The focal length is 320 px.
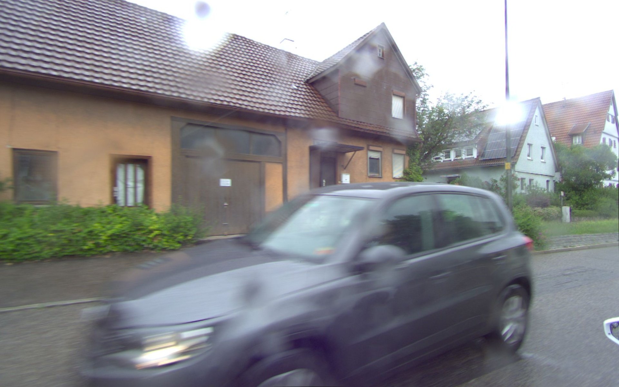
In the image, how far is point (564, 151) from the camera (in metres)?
24.6

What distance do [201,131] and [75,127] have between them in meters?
3.15

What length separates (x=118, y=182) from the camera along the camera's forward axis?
8712 millimetres

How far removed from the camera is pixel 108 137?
329 inches

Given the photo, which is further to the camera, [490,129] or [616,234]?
[490,129]

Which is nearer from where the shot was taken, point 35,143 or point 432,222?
point 432,222

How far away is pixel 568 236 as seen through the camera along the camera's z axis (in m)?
10.6

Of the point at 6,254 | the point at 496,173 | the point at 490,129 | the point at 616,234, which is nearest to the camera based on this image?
the point at 6,254

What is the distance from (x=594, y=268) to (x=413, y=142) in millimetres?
9172

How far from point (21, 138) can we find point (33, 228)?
2.45 meters

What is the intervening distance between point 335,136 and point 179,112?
5.92 m

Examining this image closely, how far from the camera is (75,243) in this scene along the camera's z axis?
661cm

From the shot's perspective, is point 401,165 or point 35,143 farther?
point 401,165

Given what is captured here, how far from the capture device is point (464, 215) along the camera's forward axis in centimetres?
294

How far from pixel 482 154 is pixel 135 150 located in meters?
22.5

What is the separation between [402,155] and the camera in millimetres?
15161

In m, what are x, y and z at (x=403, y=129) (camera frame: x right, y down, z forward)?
(4.35, -3.03, 15.14)

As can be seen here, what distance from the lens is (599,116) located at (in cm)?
3284

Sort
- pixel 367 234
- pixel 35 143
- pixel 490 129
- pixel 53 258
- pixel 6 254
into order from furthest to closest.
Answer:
1. pixel 490 129
2. pixel 35 143
3. pixel 53 258
4. pixel 6 254
5. pixel 367 234

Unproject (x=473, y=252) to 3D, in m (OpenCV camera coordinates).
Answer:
(1.41, 0.47, 2.77)

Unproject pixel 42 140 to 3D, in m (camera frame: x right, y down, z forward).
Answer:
(-6.44, -1.26, 7.59)

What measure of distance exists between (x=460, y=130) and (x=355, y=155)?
305 inches

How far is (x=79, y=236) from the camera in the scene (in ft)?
22.0
